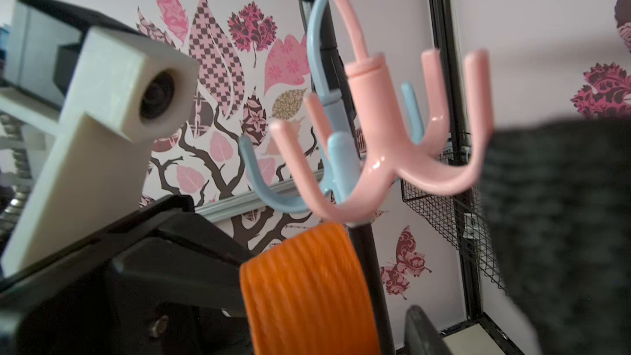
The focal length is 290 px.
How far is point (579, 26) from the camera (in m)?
0.37
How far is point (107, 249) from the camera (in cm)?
11.3
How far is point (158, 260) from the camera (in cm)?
11.1
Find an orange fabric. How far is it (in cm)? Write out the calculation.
Position in the image: (319, 312)
Opposite edges: (253, 342), (374, 323)
Apparent size = sqrt((374 - 253)^2 + (342 - 323)^2) = 122 px
True size: about 3.3 cm
Depth = focal length * true size / apparent size = 290 * 3.3 / 122 = 7.8 cm
